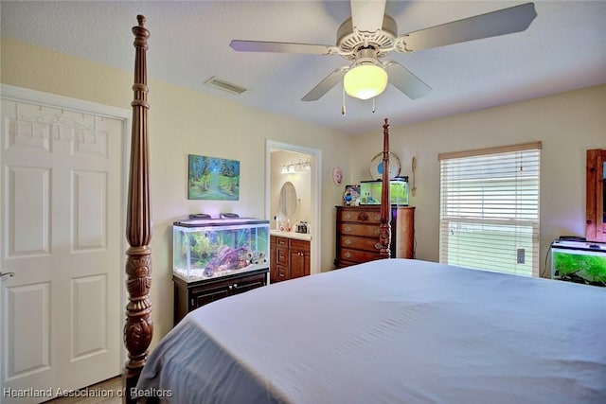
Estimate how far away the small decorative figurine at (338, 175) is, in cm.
408.2
